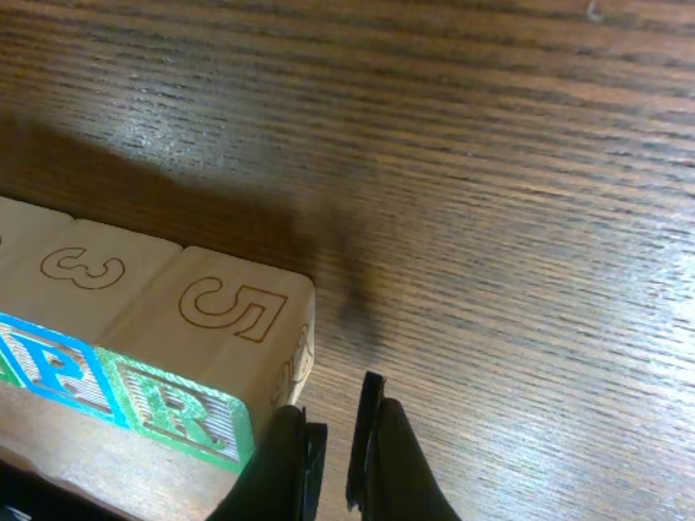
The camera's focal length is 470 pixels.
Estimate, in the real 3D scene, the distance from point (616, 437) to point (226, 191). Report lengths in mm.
90

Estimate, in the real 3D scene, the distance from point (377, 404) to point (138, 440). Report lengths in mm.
137

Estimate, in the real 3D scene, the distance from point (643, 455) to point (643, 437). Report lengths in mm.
6

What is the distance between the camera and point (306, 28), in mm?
65

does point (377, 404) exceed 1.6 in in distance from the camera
Yes

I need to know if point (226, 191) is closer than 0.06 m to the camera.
No

